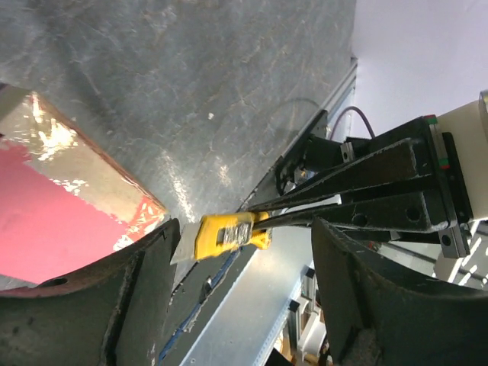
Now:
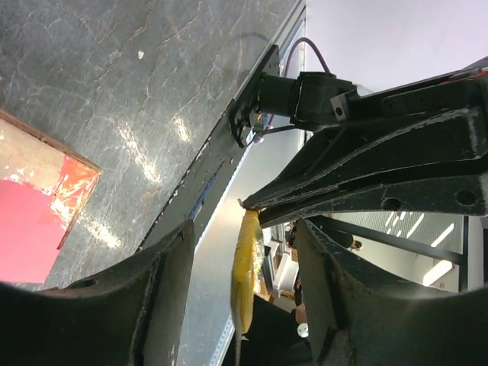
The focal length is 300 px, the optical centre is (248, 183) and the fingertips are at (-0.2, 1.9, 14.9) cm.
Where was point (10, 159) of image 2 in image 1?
[107, 195]
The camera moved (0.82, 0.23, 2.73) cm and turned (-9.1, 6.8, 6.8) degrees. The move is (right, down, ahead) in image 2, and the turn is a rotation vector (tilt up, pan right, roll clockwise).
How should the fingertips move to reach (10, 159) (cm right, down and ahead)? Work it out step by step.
In image 1: (107, 195)
Lens distortion: small
With the camera's turn undone = (107, 195) rotated by (9.1, -6.8, -6.8) degrees = (60, 166)
Parallax in x = 60 − 10 = 50 px
Pixels from centre = 60 − 248 = -188 px
Depth = (focal length × move right − pixels from centre × move ahead) ÷ parallax = (300 × 0.82 − (-188) × 2.73) ÷ 50 = (246 − (-513.24)) ÷ 50 = 759.24 ÷ 50 = 15.2 cm
Right of the camera ≈ -12.3 cm
Down from the camera ≈ -1.2 cm
Offset = (right, down, depth) − fingertips = (-12.3, -1.2, 15.2) − (-0.2, 1.9, 14.9) = (-12.1, -3.1, 0.3) cm
Between the fingers? no
